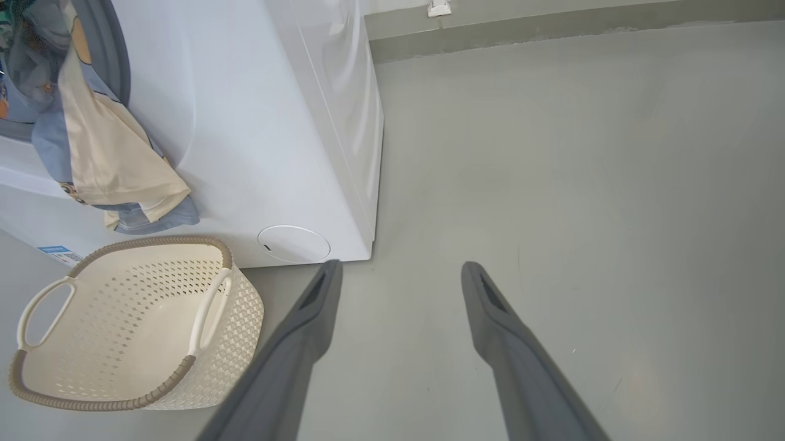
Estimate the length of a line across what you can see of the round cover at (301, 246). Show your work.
Physical size: about 10.5 cm
Opposite edges: (257, 237), (329, 252)
Size in the image = sqrt((329 - 257)^2 + (252 - 237)^2) = 74 px
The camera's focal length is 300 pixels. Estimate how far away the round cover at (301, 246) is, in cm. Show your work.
Depth = focal length * physical size / size in the image = 300 * 10.5 / 74 = 42.6 cm
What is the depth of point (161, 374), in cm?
44.3
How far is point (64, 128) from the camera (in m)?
0.273
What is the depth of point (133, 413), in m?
0.418
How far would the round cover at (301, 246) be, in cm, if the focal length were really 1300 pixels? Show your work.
Depth = focal length * physical size / size in the image = 1300 * 10.5 / 74 = 184.5 cm
